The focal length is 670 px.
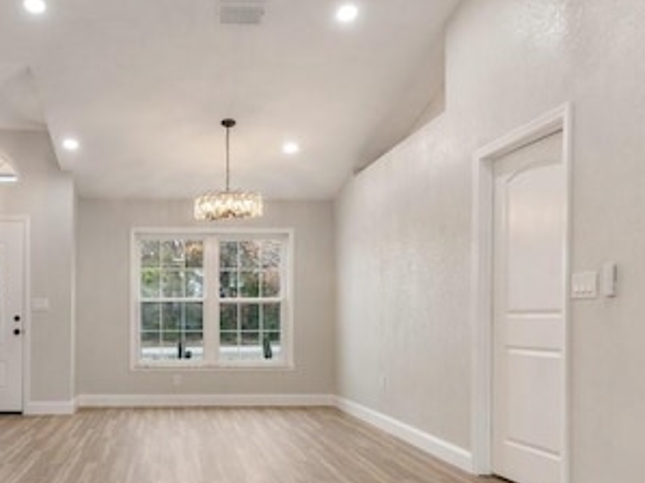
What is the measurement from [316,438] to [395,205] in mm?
2268

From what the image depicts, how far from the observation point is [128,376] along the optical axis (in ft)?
26.5

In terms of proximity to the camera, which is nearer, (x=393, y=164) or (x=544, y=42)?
(x=544, y=42)

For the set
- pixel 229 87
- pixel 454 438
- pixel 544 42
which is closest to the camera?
pixel 544 42

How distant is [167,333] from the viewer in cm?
837

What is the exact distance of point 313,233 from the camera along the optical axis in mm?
8831

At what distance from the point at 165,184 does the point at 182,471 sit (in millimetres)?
4349

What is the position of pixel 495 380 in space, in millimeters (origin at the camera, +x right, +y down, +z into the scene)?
(1109, 940, 4719)

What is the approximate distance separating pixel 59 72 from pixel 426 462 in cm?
440

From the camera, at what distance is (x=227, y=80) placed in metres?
6.16

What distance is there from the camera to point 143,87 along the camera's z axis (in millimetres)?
6084

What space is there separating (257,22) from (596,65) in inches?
101

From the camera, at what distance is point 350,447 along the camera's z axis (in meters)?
5.63

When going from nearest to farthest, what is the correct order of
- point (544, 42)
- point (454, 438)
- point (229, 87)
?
point (544, 42), point (454, 438), point (229, 87)

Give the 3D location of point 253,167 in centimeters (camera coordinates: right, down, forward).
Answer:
(-83, -84, 787)

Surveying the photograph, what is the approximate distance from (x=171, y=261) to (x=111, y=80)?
10.2 ft

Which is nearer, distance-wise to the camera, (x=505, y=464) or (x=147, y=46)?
(x=505, y=464)

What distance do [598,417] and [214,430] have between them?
379cm

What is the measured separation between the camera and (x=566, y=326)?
3839 millimetres

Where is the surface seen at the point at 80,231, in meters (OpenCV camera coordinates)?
(-3.04, -0.14, 8.16)

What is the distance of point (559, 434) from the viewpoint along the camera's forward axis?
4037 mm

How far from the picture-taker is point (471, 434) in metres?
4.80
